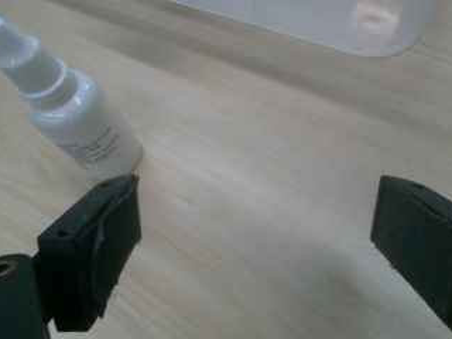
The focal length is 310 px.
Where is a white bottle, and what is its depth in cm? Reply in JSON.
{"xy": [74, 115], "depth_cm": 11.6}
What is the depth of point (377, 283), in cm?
11.8
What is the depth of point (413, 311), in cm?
11.2
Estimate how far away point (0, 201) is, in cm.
16.2
